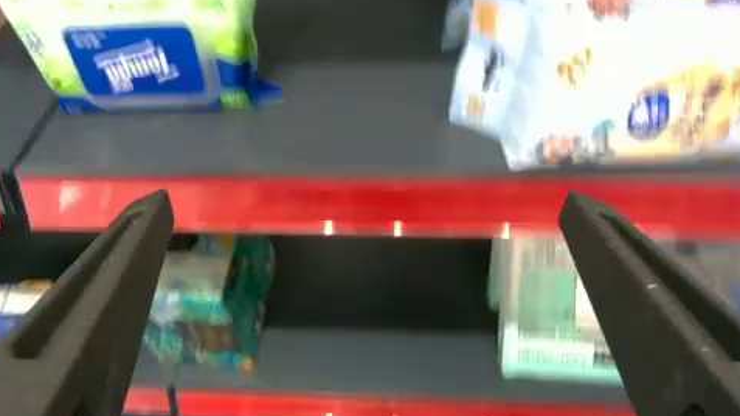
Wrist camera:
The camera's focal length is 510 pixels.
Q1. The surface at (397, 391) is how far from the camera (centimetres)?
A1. It's about 64.7 cm away.

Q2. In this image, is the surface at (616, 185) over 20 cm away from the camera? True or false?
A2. True.

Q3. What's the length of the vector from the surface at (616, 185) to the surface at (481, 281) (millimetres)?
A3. Straight line: 429 mm.

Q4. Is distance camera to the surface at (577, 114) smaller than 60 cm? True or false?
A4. True.

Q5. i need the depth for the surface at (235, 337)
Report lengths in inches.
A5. It's about 23.0 in away.

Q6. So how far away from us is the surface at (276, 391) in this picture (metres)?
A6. 0.635 m, roughly.

